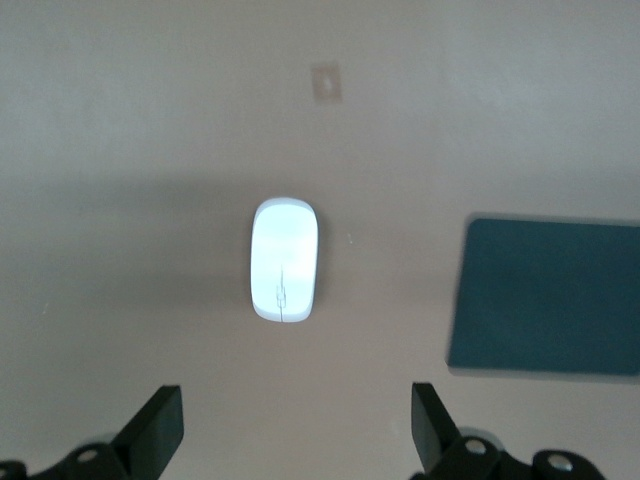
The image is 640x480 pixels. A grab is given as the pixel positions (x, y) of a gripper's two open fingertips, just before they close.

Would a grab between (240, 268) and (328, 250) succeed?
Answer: Yes

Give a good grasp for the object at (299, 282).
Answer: [[240, 259], [328, 264]]

